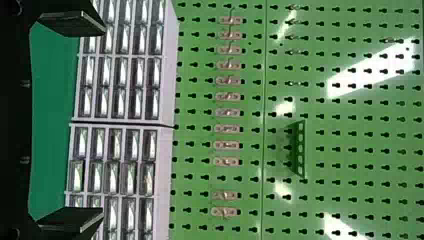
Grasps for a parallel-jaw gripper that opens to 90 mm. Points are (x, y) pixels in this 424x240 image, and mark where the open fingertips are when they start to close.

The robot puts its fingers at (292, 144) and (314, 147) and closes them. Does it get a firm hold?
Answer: Yes

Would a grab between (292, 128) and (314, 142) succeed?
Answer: Yes

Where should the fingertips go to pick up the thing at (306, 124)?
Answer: [[291, 149], [315, 149]]

